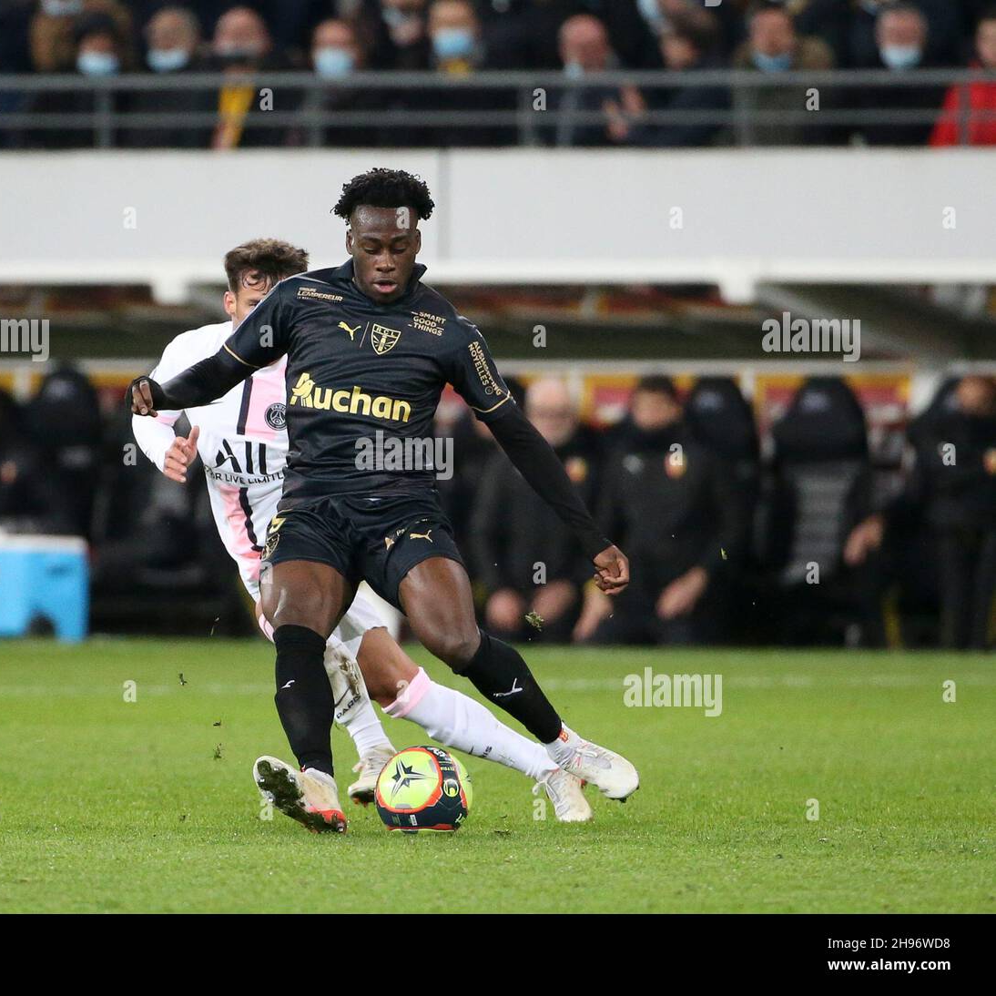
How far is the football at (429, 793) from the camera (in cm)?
740.2
